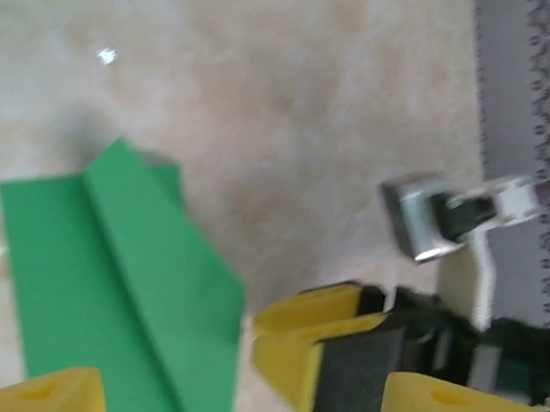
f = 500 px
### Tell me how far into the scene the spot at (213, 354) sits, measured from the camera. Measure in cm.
Somewhere near 25.0 centimeters.

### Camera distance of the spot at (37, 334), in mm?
Somewhere near 205 millimeters.

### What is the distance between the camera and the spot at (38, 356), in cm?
20.5 centimeters, roughly.

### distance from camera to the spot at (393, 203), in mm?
239 millimeters or so.

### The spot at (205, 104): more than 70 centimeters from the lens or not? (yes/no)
No.

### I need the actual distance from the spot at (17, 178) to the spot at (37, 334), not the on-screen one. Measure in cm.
Best guess: 6.7 centimeters.

